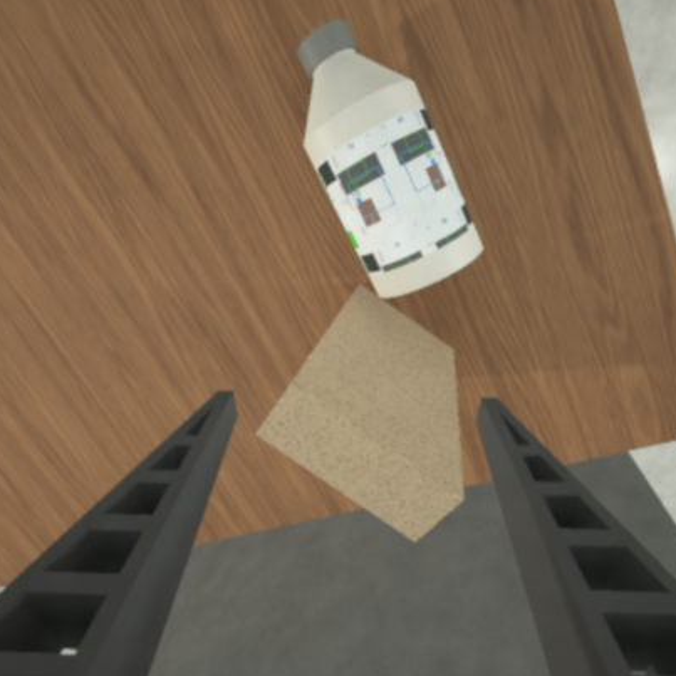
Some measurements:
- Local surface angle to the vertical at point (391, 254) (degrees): 72°
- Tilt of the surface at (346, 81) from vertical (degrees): 51°
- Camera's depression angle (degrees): 63°
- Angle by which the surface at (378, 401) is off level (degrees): 90°
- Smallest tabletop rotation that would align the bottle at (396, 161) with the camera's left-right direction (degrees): 62°
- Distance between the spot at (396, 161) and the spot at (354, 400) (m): 0.117m
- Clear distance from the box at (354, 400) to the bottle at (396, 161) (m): 0.014m
